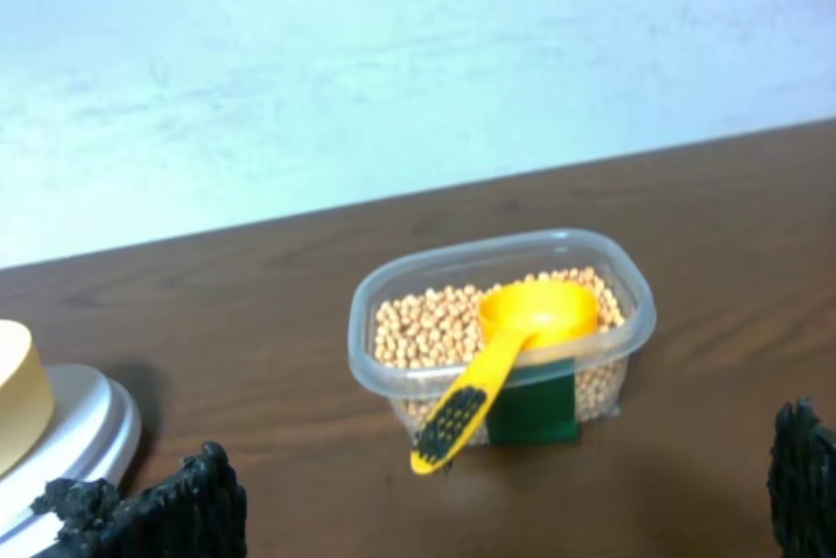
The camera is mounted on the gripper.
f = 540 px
How far ahead of the fingertips, in the direction they point, is the pale-yellow bowl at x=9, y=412? Use cm. Write numbers in words.
=> Fifteen centimetres.
How far ahead of the fingertips, in the direction they point, is the yellow scoop at x=535, y=313? Use cm. Write numbers in words.
=> Nineteen centimetres.
Compared with the jaws, is the yellow scoop at x=535, y=313 on the left or the right?
=> Right.
How far laterally do the gripper fingers have to travel to be aligned with the pale-yellow bowl? Use cm. Write numbers in words.
=> Left twenty-four centimetres.
